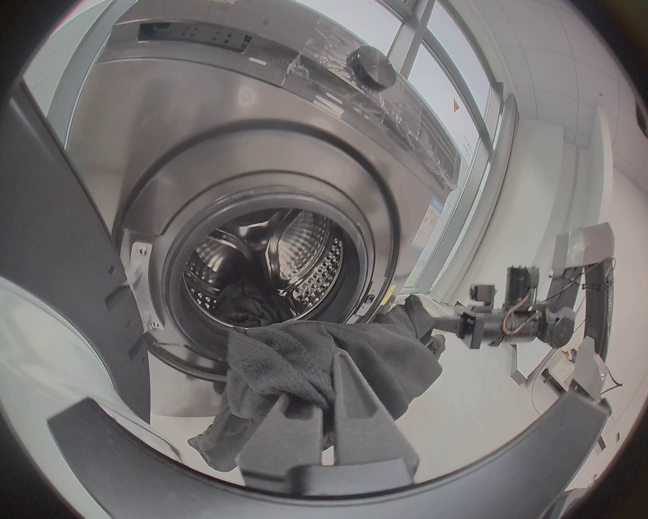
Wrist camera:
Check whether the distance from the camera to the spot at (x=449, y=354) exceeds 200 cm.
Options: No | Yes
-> No
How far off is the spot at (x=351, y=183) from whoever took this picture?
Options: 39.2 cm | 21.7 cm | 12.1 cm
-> 21.7 cm
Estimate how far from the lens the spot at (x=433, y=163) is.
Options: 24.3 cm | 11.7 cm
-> 24.3 cm
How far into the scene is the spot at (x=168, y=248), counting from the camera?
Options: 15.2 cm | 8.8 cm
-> 15.2 cm
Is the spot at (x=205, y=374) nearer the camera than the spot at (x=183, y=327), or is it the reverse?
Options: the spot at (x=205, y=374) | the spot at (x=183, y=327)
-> the spot at (x=183, y=327)
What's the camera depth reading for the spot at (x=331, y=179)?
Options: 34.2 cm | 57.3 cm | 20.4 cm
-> 20.4 cm
